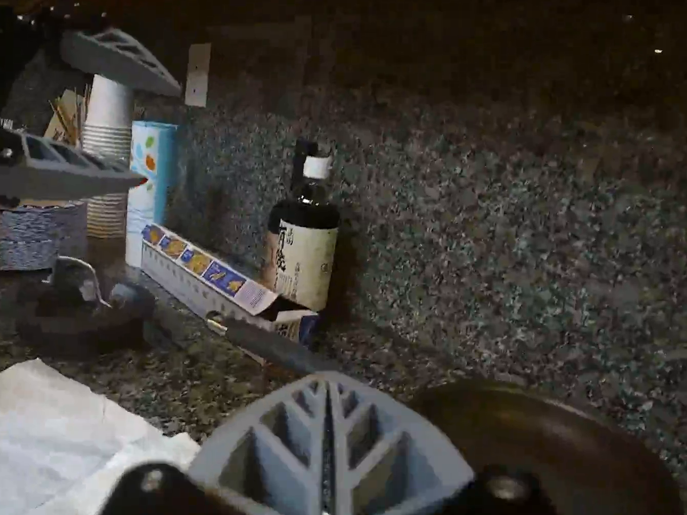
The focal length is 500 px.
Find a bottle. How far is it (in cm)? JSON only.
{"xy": [311, 221], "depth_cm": 55.9}
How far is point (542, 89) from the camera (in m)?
0.47
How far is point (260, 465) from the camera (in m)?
0.09
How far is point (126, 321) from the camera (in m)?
0.49
